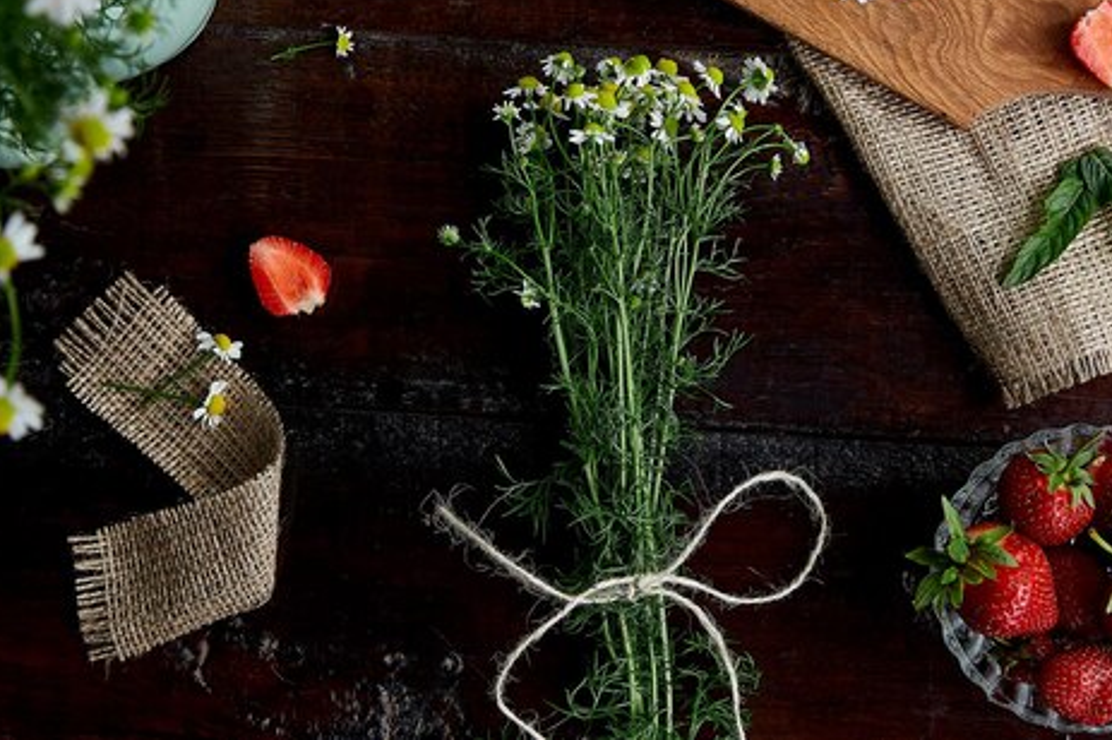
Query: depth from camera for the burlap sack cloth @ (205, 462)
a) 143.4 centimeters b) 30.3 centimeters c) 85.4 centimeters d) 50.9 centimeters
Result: c
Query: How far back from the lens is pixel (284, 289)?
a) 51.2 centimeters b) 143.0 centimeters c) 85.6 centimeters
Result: c
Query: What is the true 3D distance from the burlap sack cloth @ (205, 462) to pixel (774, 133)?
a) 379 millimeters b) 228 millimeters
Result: b
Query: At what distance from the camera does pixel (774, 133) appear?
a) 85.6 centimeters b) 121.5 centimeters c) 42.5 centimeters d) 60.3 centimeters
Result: a
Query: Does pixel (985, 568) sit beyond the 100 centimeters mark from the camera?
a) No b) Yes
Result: a
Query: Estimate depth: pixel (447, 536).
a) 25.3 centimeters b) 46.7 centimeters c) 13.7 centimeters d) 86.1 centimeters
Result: d
